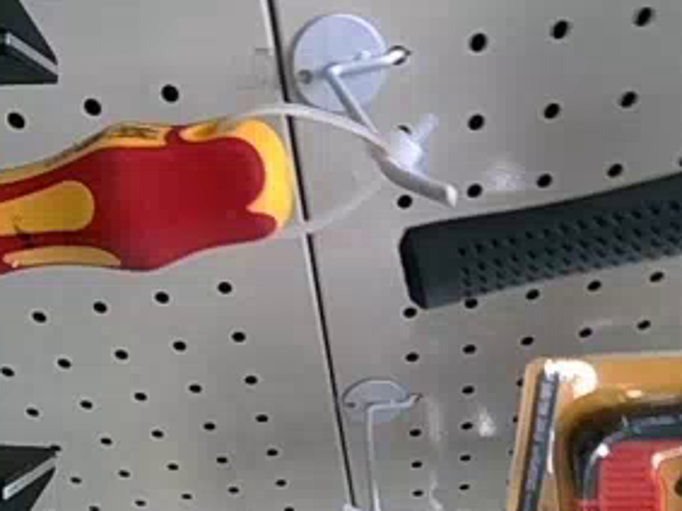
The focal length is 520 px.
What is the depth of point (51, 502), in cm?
31.2
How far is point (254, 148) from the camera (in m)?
0.11
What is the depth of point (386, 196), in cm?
21.6
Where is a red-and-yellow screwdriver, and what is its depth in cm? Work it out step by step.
Location: (136, 201)
Edges: (71, 147), (83, 267)
Size in pixels = √((83 − 71)² + (267 − 147)²) = 121 px
Real size ≈ 2.6 cm
Depth = focal length × real size ÷ size in pixels = 520 × 2.6 ÷ 121 = 11.2 cm
